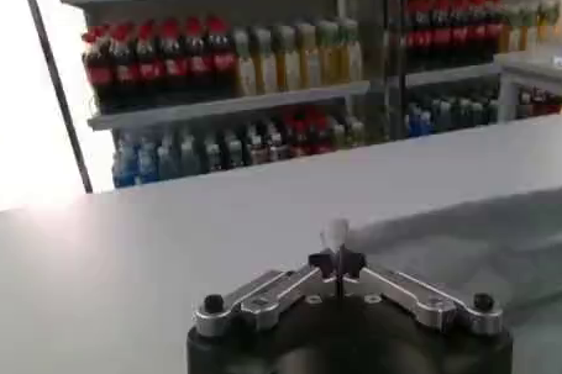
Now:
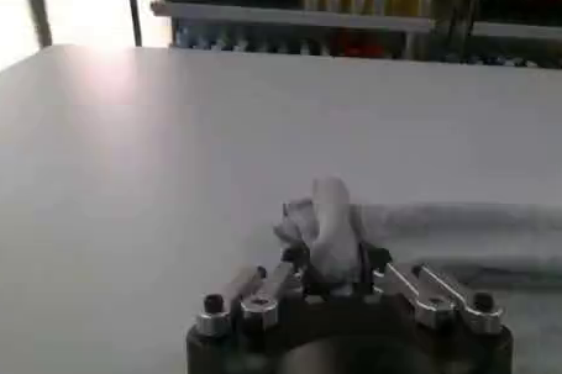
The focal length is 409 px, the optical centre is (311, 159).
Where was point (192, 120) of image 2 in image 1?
[166, 281]
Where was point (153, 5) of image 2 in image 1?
[90, 121]
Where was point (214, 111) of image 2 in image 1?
[187, 263]
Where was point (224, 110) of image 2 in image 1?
[197, 258]
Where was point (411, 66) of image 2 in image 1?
[367, 151]
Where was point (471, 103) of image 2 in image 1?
[435, 184]
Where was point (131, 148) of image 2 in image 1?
[108, 341]
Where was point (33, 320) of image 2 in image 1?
out of view
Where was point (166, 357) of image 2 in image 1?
out of view
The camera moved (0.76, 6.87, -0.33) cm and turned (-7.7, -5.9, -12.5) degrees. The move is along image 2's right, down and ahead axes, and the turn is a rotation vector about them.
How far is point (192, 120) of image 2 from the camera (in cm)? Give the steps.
Same point in image 1: (166, 281)
Lens distortion: small
Without the rotation = (166, 281) rotated by (7.7, 5.9, 12.5) degrees = (199, 193)
Parallax in y = 193 - 120 = 73 px
Pixels from centre = 193 - 159 = 34 px
Depth = (focal length · move down - pixels from centre · move ahead) / parallax = (409 · 6.87 - 34 · (-0.33)) / 73 = (2809.83 - (-11.22)) / 73 = 2821.05 / 73 = 38.6 cm
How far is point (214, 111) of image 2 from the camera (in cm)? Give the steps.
Same point in image 1: (187, 263)
Lens distortion: small
Without the rotation = (187, 263) rotated by (7.7, 5.9, 12.5) degrees = (221, 181)
Parallax in y = 181 - 111 = 70 px
Pixels from centre = 181 - 159 = 22 px
Depth = (focal length · move down - pixels from centre · move ahead) / parallax = (409 · 6.87 - 22 · (-0.33)) / 70 = (2809.83 - (-7.26)) / 70 = 2817.09 / 70 = 40.2 cm
